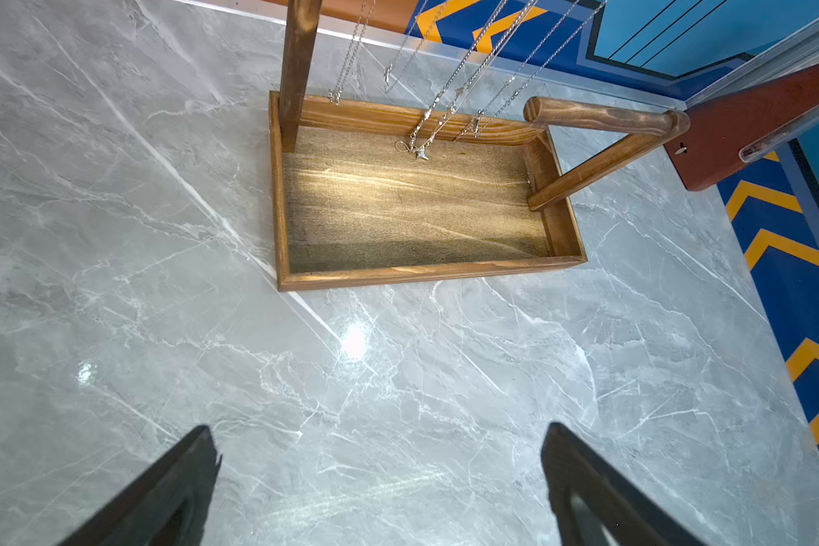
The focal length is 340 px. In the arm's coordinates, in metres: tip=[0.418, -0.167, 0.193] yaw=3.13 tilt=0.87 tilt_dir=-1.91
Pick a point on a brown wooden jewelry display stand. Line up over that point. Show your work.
Brown wooden jewelry display stand: at (379, 217)
Where the gripper would land: (297, 404)
Error right in the picture ~ 0.062 m
Error up in the picture ~ 0.149 m
Picture right, in the arm's axes = (cos(yaw), sin(yaw)) = (cos(3.13), sin(3.13)) = (-1.000, 0.012)
Picture up, in the arm's axes = (-sin(yaw), cos(yaw)) = (-0.012, -1.000)
Move = error right * picture right + error up * picture up = 0.062 * (-1.000, 0.012) + 0.149 * (-0.012, -1.000) = (-0.064, -0.148) m
New position = tip + move = (0.418, -0.167) + (-0.064, -0.148) = (0.354, -0.315) m
Distance to move = sqrt((-0.064)**2 + (-0.148)**2) = 0.161 m
Lined up to begin with (within 0.02 m)? 0.161 >= 0.02, so no
